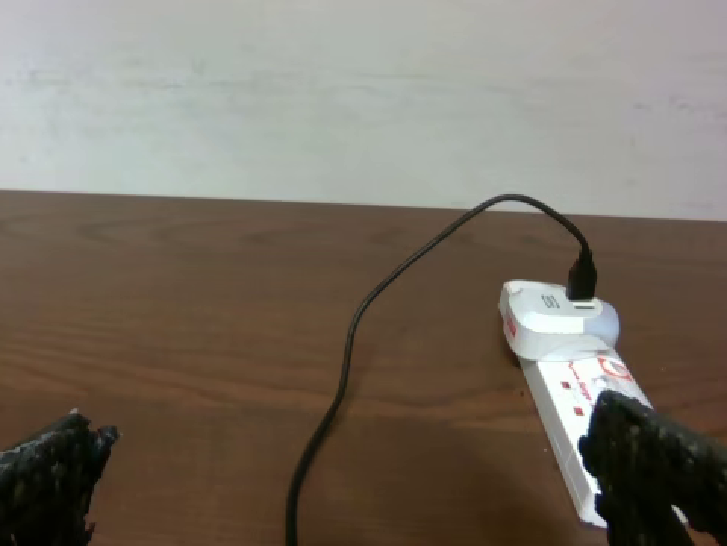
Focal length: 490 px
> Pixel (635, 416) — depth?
I'd estimate 86 millimetres.
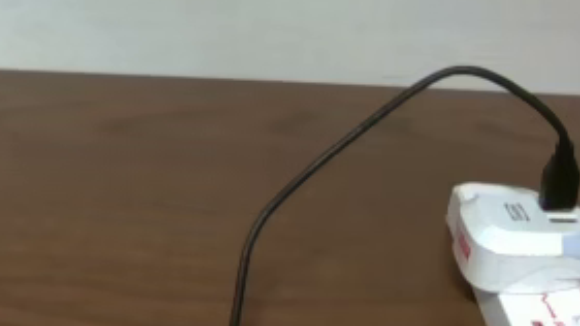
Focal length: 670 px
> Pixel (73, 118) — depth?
I'd estimate 540 millimetres.
